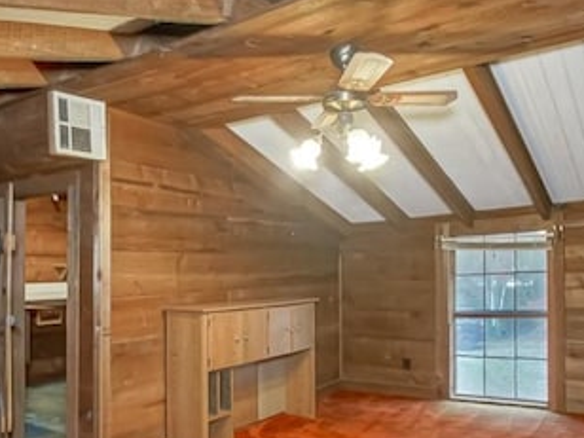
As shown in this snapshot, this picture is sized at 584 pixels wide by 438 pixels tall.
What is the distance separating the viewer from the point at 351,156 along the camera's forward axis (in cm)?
311

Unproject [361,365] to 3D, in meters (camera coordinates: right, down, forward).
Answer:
(0.75, 1.61, 6.74)

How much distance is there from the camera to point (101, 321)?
3.91 m

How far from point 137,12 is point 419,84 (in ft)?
6.85

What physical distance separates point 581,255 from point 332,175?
7.80 ft

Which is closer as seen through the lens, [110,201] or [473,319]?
[110,201]

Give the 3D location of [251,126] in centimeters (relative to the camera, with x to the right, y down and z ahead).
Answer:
(-32, -70, 475)

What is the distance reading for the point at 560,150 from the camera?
15.3 ft

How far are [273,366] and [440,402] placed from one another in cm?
180

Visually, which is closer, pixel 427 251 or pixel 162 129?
pixel 162 129

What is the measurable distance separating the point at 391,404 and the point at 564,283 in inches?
77.4

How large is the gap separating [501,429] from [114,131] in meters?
3.86

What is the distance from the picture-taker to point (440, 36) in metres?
2.98

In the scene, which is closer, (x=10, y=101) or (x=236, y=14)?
(x=236, y=14)

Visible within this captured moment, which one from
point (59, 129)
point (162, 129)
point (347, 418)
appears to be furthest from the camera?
point (347, 418)

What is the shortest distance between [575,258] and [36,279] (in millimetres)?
5667

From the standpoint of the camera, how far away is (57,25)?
2.99 meters

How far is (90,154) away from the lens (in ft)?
12.6

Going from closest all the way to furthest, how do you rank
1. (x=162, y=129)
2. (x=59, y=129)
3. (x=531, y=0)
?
(x=531, y=0) → (x=59, y=129) → (x=162, y=129)

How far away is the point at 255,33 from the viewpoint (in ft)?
9.42

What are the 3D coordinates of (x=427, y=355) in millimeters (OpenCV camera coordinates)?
(1379, 1404, 6330)

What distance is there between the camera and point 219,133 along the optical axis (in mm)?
4800

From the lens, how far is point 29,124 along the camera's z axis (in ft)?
12.4
